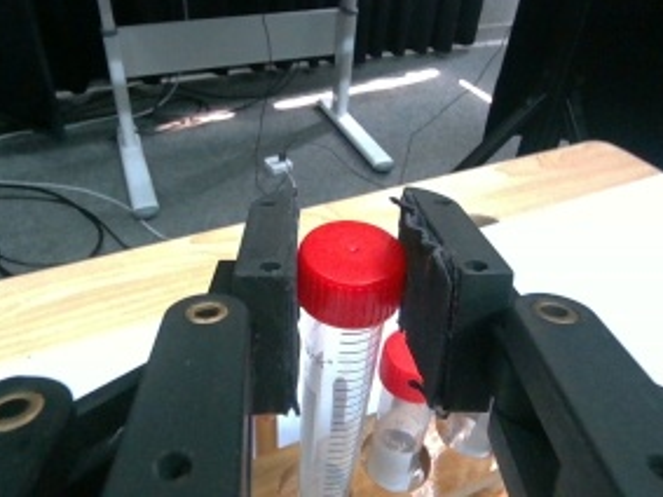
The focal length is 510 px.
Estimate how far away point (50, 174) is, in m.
1.538
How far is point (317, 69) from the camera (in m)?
2.265
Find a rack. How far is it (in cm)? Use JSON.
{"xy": [148, 50], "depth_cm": 150.6}
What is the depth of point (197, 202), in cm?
145.4
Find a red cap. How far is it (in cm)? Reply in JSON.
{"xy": [352, 256], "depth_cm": 9.1}
